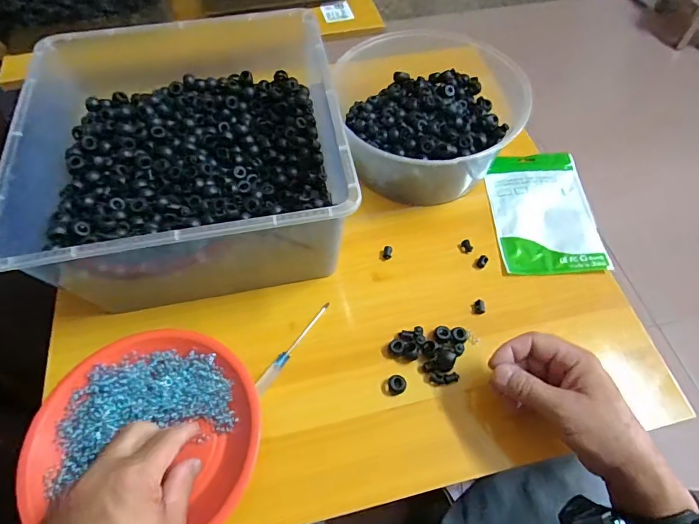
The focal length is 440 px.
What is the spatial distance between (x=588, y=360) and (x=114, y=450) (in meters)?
0.373

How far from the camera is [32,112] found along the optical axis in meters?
0.429

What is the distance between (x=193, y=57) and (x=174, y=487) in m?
0.459

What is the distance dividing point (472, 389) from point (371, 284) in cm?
14.9

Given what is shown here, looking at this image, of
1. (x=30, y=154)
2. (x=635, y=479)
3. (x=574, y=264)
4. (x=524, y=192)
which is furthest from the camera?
(x=524, y=192)

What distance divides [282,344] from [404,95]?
34.5 centimetres

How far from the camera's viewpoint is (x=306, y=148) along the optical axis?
515 mm

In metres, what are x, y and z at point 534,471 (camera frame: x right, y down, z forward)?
(0.216, 0.244, 0.506)

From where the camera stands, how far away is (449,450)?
0.400 metres

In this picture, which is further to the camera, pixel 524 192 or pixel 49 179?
pixel 524 192

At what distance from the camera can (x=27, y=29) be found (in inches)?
25.13

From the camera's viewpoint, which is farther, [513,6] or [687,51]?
[513,6]

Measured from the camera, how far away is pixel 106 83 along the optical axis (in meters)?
0.519

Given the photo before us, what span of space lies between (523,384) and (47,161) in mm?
483

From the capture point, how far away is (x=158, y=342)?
43.6 cm

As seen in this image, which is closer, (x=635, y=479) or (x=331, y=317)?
(x=635, y=479)

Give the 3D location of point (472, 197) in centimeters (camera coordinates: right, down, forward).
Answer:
(15.2, -7.9, 53.7)

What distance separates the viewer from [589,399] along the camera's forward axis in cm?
33.0

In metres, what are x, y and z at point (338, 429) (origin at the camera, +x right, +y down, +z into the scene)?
(-0.010, 0.155, 0.409)

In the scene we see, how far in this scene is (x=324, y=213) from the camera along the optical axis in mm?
359

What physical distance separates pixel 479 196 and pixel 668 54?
1.288 metres

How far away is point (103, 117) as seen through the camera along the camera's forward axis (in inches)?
19.53

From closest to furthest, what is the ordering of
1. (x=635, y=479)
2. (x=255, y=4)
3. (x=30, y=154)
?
(x=635, y=479) < (x=30, y=154) < (x=255, y=4)
